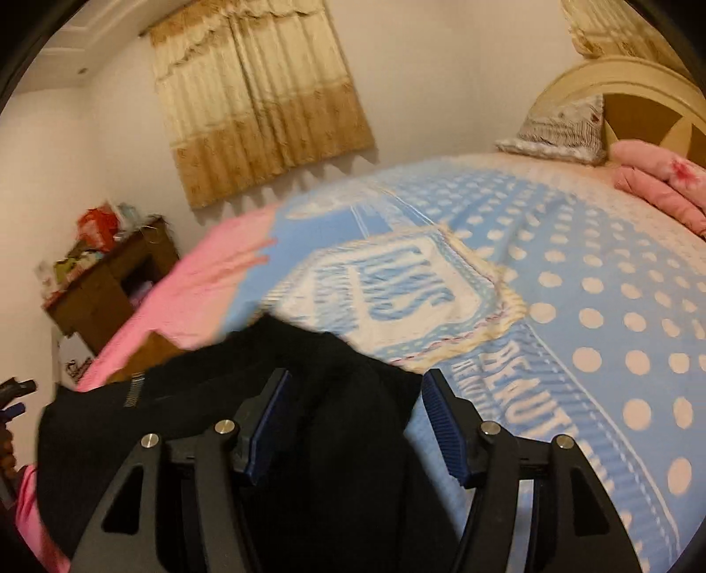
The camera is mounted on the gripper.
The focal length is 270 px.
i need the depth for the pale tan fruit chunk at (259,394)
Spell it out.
Not in this picture.
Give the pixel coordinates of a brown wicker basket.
Not in this picture.
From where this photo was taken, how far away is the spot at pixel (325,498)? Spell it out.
One hundred twenty-three millimetres.
